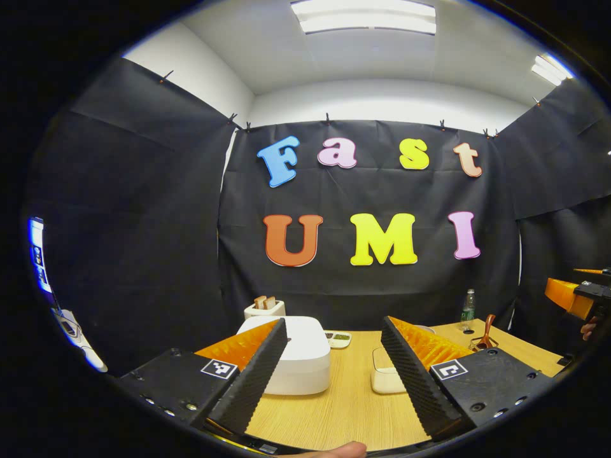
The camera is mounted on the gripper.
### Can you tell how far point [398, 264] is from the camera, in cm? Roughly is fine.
95 centimeters.

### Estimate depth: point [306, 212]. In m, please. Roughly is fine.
1.10 meters.

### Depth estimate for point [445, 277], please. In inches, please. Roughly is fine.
34 inches.

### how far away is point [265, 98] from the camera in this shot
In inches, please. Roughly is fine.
62 inches.

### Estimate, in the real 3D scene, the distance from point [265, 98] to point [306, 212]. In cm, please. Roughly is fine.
148 centimeters.

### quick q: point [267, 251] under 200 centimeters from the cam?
Yes.

